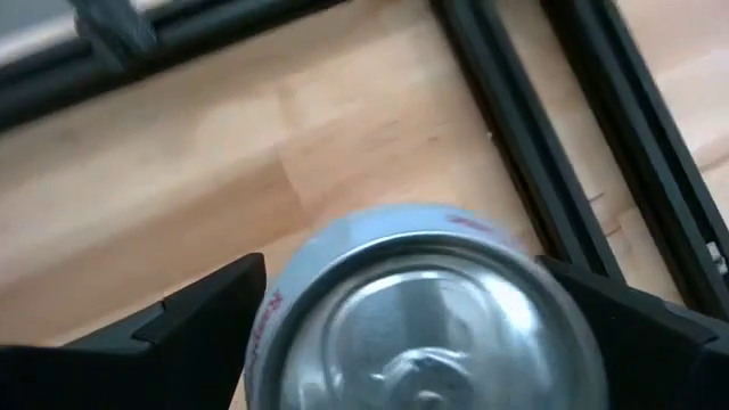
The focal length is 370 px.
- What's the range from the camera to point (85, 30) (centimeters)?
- ~15.5cm
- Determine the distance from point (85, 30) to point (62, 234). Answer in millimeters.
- ~93mm
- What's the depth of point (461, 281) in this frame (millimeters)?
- ~70mm
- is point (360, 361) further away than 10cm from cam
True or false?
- false
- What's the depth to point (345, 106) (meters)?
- ~0.181m
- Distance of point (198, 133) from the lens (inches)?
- ~7.0in
